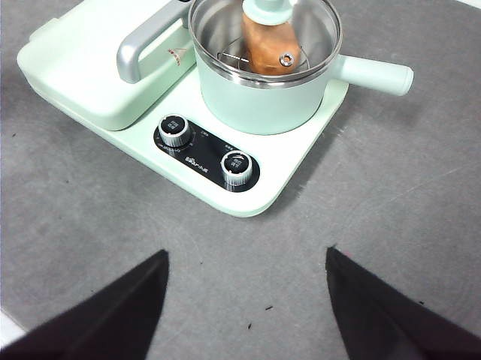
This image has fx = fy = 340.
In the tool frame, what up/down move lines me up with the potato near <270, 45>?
Move the gripper 2.9 inches up.
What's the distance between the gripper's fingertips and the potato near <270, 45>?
About 11.1 inches straight-line.
